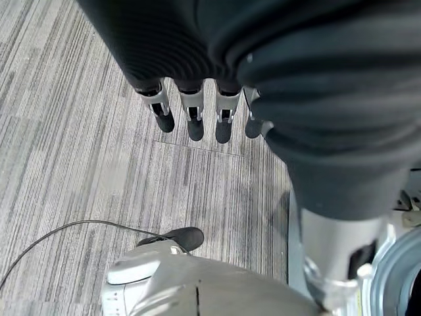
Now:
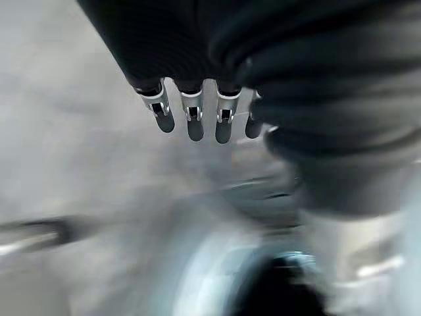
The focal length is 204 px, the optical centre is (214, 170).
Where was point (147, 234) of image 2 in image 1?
[239, 244]
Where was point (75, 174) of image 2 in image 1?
[166, 197]
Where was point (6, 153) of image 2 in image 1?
[114, 191]
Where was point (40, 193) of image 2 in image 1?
[144, 219]
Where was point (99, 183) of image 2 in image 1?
[186, 201]
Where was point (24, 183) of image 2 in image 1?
[131, 213]
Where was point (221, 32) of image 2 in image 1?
on the gripper
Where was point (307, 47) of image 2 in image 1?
on the gripper
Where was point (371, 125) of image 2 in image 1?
on the gripper
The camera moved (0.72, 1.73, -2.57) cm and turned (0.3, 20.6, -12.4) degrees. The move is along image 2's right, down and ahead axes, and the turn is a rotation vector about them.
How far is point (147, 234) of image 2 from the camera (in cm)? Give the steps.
Match in image 1: (239, 244)
Lens distortion: small
Without the rotation = (239, 244) rotated by (-0.3, -20.6, 12.4) degrees = (148, 243)
Shift in y = 243 − 234 = 9 px, too small to triangulate
Depth by eye ≈ 57.9 cm
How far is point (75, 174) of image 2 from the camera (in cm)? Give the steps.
Match in image 1: (166, 197)
Lens distortion: small
Without the rotation = (166, 197) rotated by (-0.3, -20.6, 12.4) degrees = (72, 181)
Shift in y = 181 − 174 = 7 px, too small to triangulate
Depth by eye ≈ 49.7 cm
